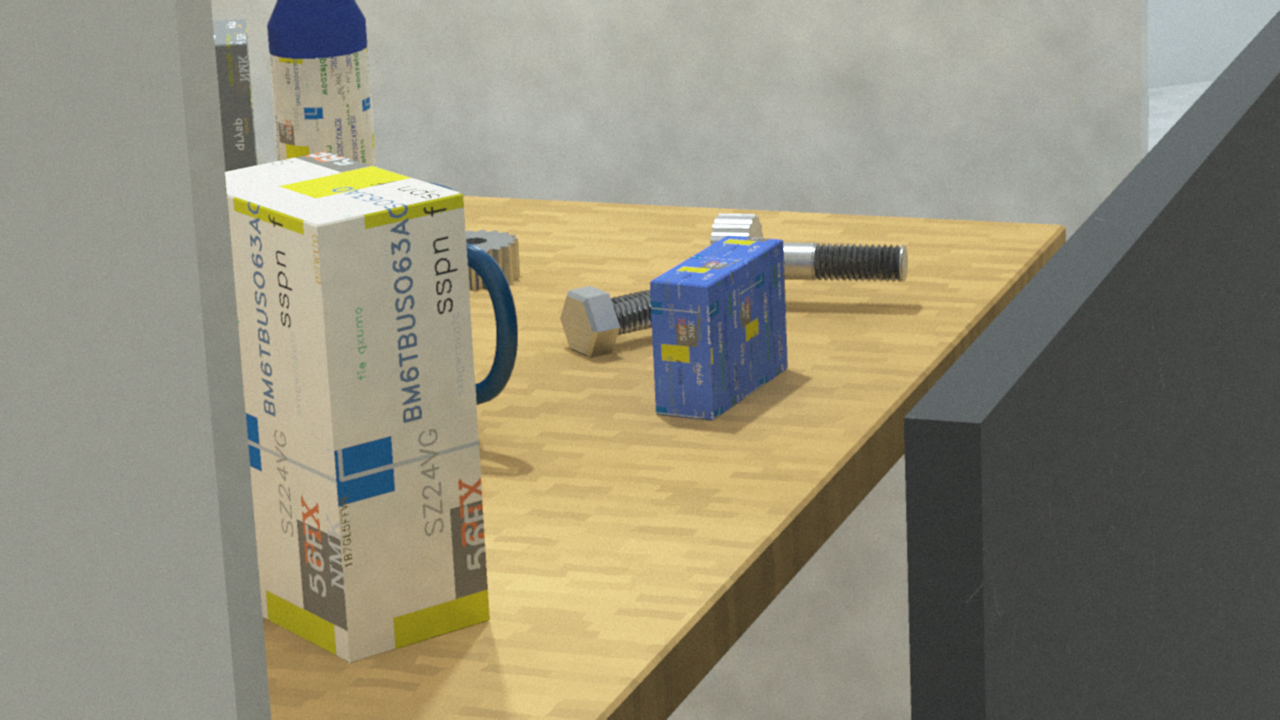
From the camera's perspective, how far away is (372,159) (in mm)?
1999

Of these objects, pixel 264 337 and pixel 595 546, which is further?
pixel 595 546

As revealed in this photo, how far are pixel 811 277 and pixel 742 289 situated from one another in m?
0.155

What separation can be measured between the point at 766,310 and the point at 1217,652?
19.56 inches

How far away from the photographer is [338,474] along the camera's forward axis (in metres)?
1.300

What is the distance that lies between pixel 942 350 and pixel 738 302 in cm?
13.1

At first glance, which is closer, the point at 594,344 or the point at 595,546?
the point at 595,546

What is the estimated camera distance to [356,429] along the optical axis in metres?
1.300

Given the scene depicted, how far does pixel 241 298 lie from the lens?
1.330 m

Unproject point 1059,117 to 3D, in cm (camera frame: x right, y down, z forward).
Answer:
(25.1, -14.5, 203.9)

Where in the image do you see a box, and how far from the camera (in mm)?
(718, 327), 1586 mm

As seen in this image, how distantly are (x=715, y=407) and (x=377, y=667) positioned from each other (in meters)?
0.321

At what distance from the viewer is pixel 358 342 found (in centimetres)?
129.3

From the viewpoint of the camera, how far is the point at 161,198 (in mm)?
917

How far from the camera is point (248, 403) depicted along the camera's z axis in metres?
1.344

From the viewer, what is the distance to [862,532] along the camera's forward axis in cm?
216.4

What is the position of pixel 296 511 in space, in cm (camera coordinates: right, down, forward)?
(-13.4, 5.9, 133.1)

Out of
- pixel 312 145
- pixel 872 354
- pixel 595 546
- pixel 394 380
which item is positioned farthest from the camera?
pixel 312 145
